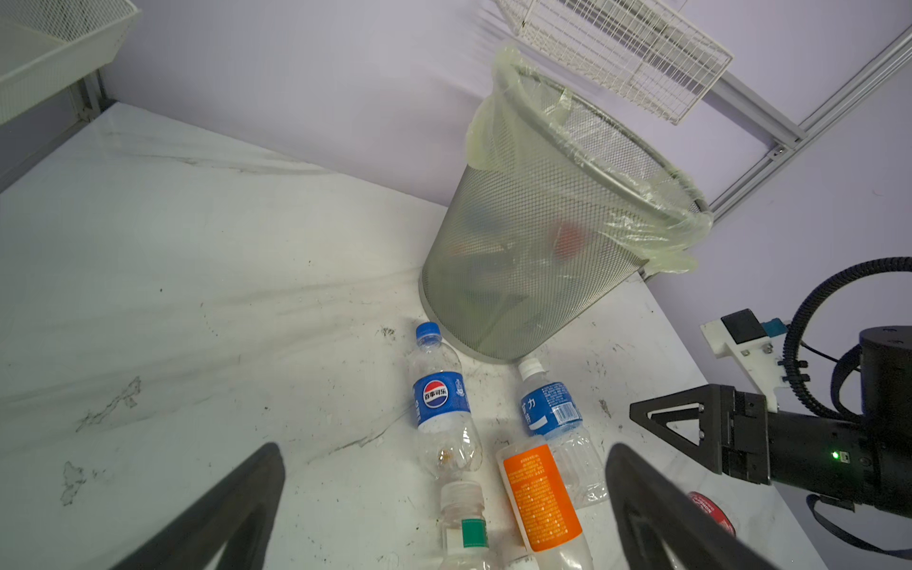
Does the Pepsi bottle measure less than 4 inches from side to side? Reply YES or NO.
YES.
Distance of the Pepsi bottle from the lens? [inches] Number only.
12.1
